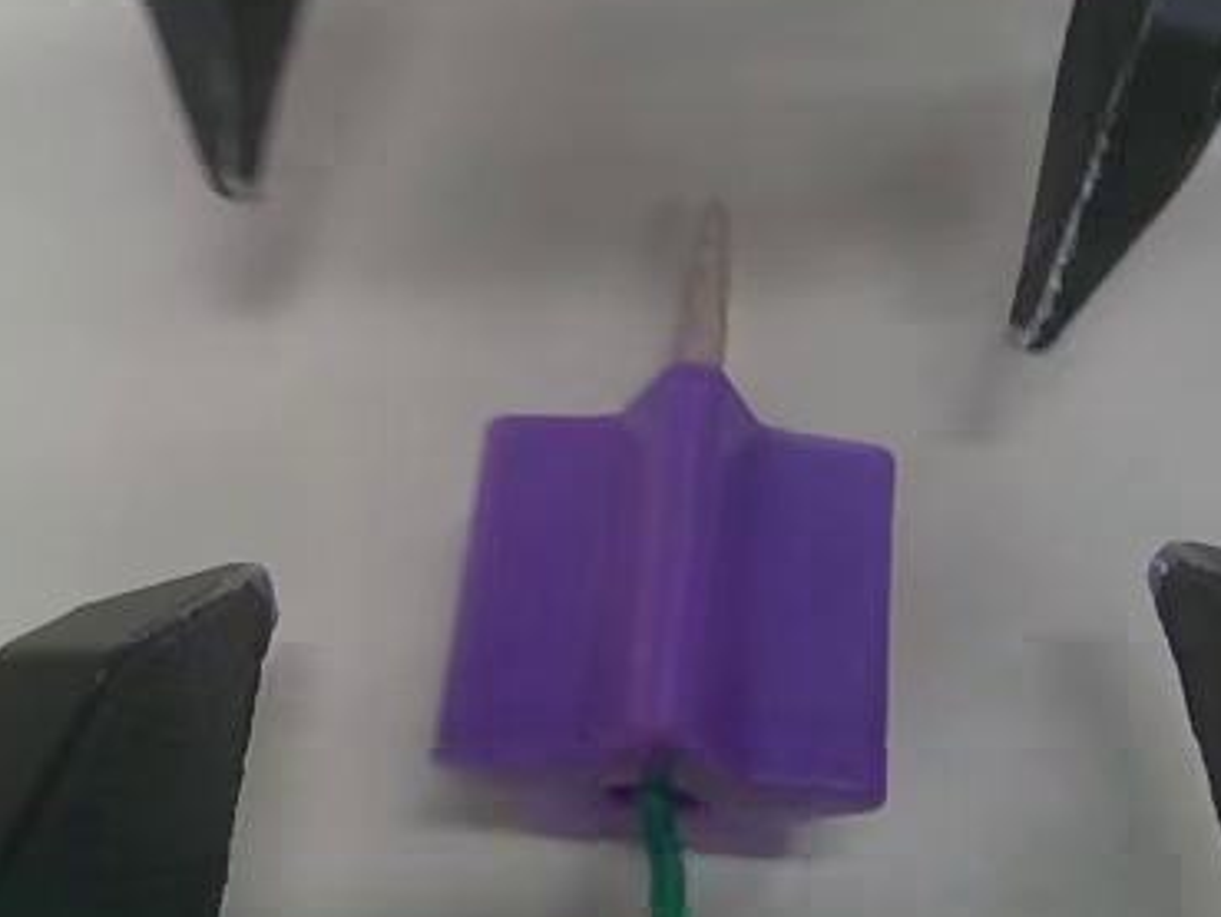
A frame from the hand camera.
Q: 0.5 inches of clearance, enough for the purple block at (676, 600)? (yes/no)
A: No.
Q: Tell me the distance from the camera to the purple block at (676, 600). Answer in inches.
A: 3.5
